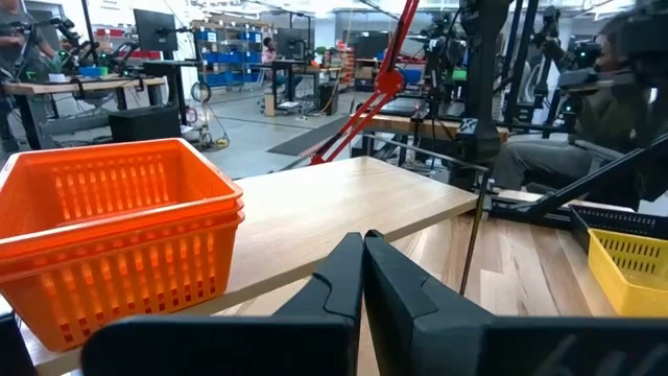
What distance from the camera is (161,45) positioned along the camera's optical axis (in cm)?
359.7

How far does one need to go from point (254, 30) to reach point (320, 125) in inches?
65.14

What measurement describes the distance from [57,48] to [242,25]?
7.710 ft

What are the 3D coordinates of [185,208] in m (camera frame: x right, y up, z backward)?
(-0.076, -0.009, -0.170)

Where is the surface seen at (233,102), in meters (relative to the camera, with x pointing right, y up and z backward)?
(-1.559, 1.327, -5.116)

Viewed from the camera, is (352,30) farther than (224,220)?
Yes

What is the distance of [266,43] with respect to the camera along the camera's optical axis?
4795 mm

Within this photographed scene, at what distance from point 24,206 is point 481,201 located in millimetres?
406

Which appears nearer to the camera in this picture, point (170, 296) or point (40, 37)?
point (170, 296)

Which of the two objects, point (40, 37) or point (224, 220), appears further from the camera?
point (40, 37)

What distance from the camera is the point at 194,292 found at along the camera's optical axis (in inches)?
7.81

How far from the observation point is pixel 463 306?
0.197ft

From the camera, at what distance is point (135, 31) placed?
340.8 cm

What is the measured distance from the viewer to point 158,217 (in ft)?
0.54

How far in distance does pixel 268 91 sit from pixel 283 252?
5.19m

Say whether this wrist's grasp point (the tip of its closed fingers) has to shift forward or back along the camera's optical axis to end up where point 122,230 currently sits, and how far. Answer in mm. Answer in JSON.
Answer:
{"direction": "forward", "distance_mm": 49}

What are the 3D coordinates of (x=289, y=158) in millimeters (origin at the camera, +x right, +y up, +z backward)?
(-471, 327, -3435)

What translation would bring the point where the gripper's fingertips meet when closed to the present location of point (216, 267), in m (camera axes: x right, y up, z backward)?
(-0.081, -0.027, -0.089)

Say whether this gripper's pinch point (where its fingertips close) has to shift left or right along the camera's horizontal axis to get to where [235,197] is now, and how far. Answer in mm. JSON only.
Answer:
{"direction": "left", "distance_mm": 65}

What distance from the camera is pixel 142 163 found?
27.8 cm

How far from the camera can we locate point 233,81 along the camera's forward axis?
4952mm

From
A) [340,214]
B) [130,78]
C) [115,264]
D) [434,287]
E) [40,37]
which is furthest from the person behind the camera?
[130,78]

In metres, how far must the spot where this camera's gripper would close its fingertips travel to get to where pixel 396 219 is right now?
0.22

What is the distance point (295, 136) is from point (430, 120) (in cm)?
280.4

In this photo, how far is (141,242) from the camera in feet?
0.55

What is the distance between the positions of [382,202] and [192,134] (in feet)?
12.79

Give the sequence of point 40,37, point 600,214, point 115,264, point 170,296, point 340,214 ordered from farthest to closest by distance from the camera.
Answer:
point 40,37, point 600,214, point 340,214, point 170,296, point 115,264
